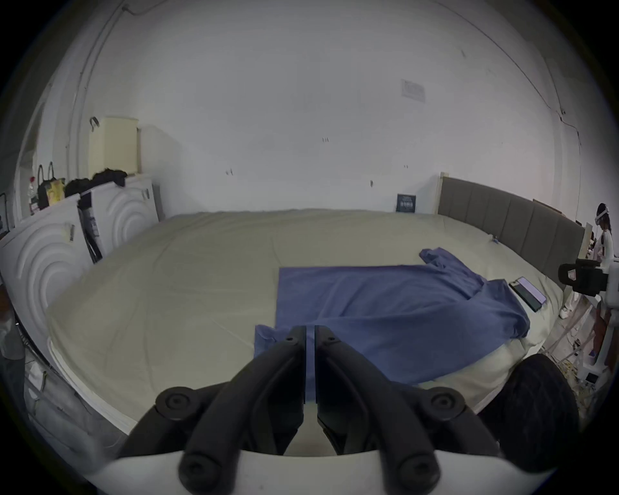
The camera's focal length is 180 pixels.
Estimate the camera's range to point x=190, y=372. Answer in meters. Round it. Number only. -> 0.21
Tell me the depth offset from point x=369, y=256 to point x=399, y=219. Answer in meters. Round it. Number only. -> 0.39
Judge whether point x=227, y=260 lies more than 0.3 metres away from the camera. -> Yes
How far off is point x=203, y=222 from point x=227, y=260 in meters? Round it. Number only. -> 0.51
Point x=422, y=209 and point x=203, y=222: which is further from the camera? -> point x=422, y=209
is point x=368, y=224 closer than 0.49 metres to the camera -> No
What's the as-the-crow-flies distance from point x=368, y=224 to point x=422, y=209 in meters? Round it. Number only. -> 0.77
